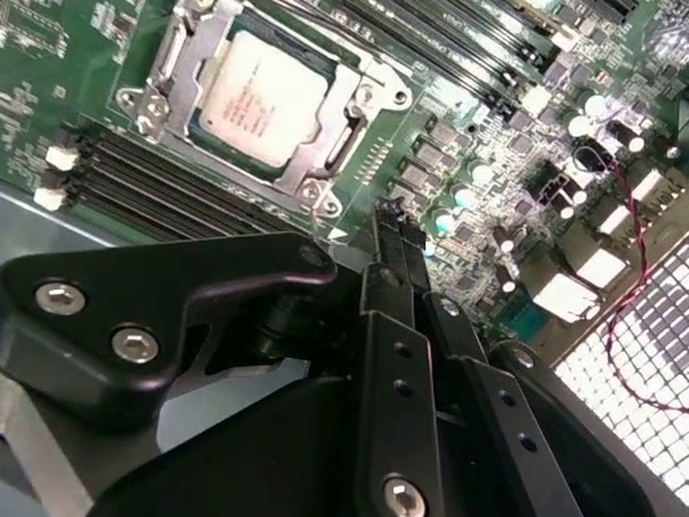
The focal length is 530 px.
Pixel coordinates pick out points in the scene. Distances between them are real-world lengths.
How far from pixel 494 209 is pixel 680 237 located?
0.07 meters

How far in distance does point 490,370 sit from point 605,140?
15.7 centimetres

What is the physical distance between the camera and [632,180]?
8.48 inches

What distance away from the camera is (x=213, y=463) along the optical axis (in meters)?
0.07

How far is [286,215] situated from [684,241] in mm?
161

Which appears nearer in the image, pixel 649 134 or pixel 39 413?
pixel 39 413

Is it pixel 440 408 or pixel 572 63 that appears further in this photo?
pixel 572 63

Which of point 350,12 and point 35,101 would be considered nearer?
point 350,12

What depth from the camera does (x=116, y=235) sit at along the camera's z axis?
0.24m

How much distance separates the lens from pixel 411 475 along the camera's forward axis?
0.223 ft

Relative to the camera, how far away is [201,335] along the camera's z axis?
94mm

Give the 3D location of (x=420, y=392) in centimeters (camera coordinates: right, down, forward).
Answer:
(1.2, 2.2, 8.5)

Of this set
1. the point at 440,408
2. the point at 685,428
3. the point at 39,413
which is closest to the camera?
the point at 39,413

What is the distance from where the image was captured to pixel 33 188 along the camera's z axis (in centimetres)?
23.5

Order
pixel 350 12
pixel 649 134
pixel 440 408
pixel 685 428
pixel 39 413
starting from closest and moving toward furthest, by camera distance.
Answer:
pixel 39 413 → pixel 440 408 → pixel 685 428 → pixel 350 12 → pixel 649 134

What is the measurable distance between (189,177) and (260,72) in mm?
56

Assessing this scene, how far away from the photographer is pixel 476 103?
21.0 centimetres

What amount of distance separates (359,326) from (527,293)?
17.3 cm

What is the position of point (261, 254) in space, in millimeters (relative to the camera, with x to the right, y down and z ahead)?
(-16, -1, 105)

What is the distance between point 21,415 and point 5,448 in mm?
11

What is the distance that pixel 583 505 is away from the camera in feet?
0.31

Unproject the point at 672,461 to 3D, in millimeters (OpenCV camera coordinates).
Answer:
(104, 64, 163)

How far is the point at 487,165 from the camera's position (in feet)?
0.71
